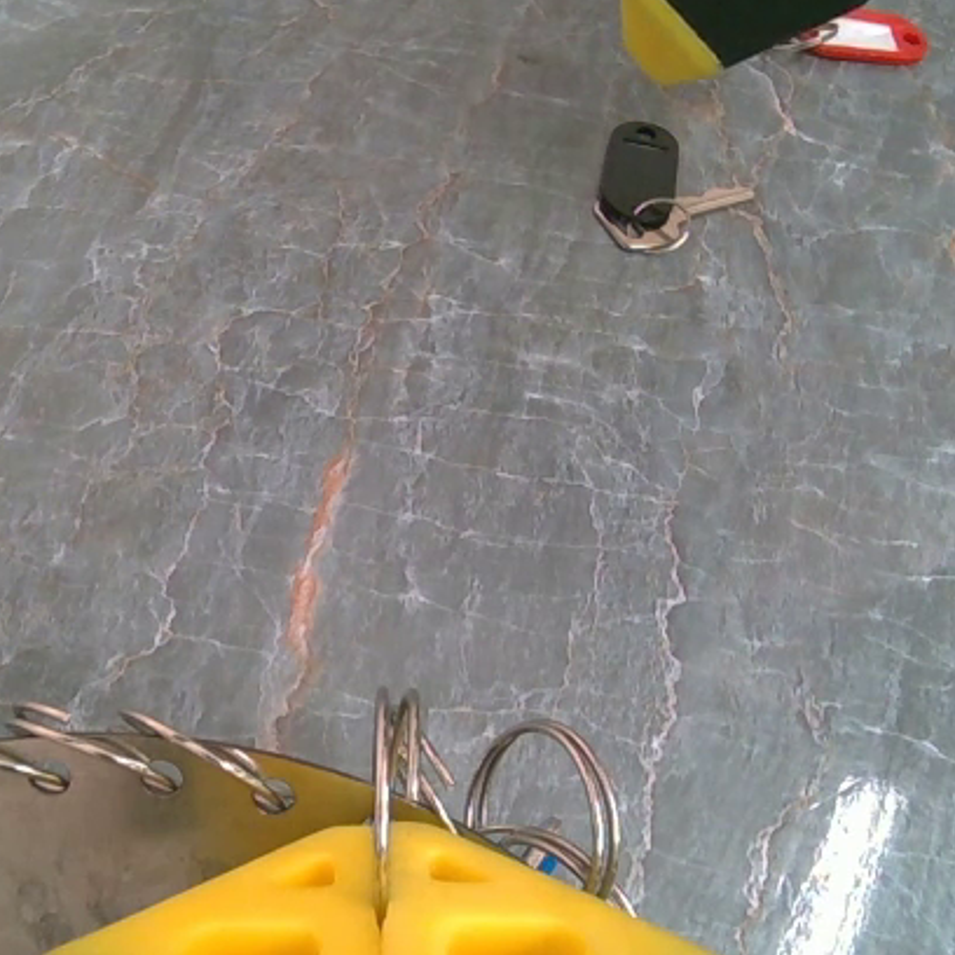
Question: When a scanner sweeps this picture from top to bottom, does it reach the tiny key at (672, 235) later than the red-tagged key at (864, 36)?
Answer: yes

Question: From the wrist camera's view, which side of the tiny key at (672, 235) faces away from the gripper: right or left?
Answer: right

Question: If the photo is trimmed a little at a time from the bottom, which of the red-tagged key at (864, 36) or the tiny key at (672, 235) gets cut off first?
Answer: the tiny key

Question: Between the red-tagged key at (864, 36) and the black tag at (642, 160), which has the smaller pixel column number, counting from the image's left edge: the red-tagged key at (864, 36) or the black tag at (642, 160)?
Answer: the black tag

Question: Imagine showing someone this image flipped left-to-right; which object would they see farther right, the tiny key at (672, 235) or the red-tagged key at (864, 36)?
Answer: the tiny key

Question: Swinging the camera right or left: which one points it more at the black tag at (642, 160)?
Answer: right

